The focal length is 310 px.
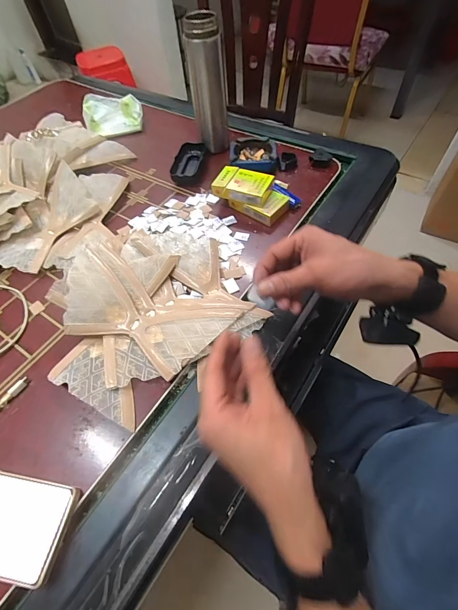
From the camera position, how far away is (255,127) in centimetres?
68.6

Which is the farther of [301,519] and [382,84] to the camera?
[382,84]

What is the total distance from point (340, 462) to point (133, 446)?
0.34m

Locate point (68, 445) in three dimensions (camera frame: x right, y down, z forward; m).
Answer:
(-0.175, 0.153, 0.335)

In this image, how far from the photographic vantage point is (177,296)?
43.4cm

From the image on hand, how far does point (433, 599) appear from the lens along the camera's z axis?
0.25 metres

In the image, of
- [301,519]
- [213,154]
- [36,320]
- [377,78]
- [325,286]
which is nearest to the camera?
[301,519]

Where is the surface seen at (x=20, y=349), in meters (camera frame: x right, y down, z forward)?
(-0.277, 0.059, 0.410)

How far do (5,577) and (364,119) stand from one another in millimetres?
2520

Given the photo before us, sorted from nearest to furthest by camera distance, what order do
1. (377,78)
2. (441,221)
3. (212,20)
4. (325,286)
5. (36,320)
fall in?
(325,286) < (36,320) < (212,20) < (441,221) < (377,78)

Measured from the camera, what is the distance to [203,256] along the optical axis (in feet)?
1.46

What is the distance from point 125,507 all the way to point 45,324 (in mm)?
263

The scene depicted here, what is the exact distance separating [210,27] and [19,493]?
2.209 feet

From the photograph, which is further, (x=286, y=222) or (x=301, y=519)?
(x=286, y=222)

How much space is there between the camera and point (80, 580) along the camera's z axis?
0.921 ft

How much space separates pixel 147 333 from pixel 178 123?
1.938 feet

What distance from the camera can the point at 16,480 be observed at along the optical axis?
12.37 inches

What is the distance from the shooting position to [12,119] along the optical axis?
0.80 metres

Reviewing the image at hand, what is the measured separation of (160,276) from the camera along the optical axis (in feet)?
1.41

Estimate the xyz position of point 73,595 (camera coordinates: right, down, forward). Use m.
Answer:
(-0.140, 0.261, 0.277)

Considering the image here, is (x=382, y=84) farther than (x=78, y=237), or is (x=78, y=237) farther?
(x=382, y=84)

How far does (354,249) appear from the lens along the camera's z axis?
298 mm

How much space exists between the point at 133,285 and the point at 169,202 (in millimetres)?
212
